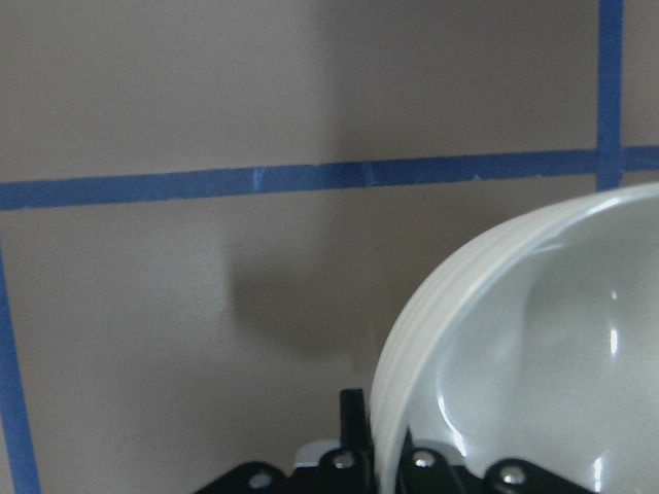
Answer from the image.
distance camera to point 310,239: 18.5 cm
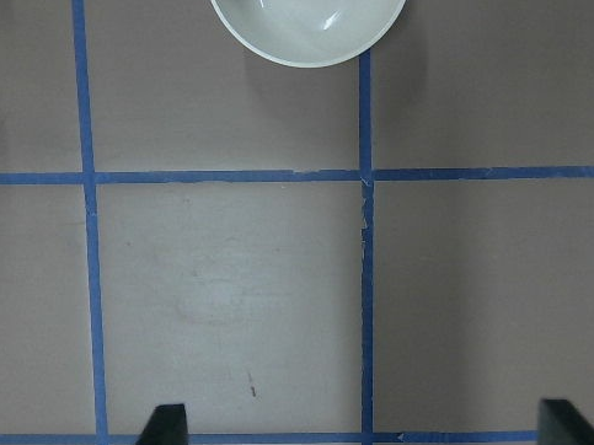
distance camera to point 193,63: 48.2 cm
